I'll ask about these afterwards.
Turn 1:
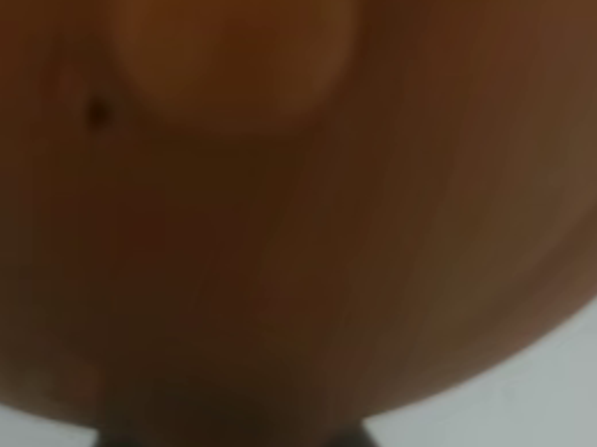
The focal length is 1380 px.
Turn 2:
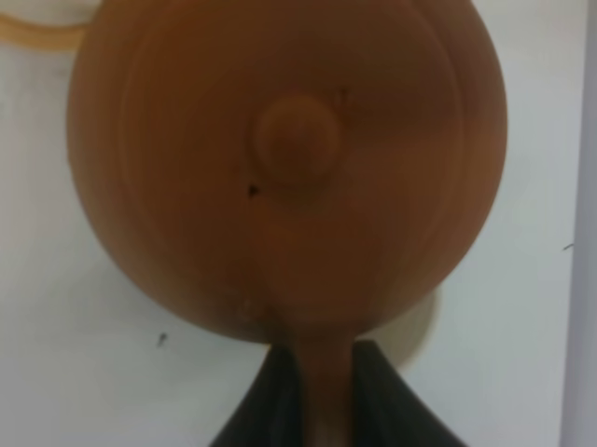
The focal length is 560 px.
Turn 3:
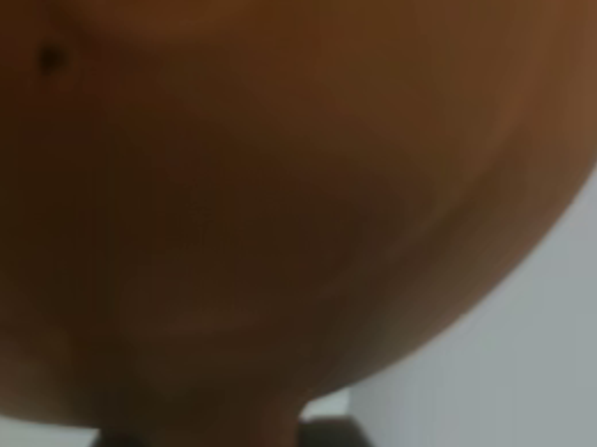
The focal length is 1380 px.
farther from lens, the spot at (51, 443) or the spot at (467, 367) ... The spot at (467, 367).
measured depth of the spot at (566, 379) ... 45.8 cm.
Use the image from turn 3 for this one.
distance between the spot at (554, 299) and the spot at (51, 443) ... 18.8 cm.
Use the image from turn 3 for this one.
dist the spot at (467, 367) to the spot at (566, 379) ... 3.6 cm.
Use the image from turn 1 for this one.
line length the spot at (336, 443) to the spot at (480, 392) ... 6.8 cm.
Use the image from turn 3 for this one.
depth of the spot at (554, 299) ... 44.7 cm.
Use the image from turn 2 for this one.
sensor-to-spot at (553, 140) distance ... 34.3 cm.
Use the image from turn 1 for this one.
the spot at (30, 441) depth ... 16.9 cm.
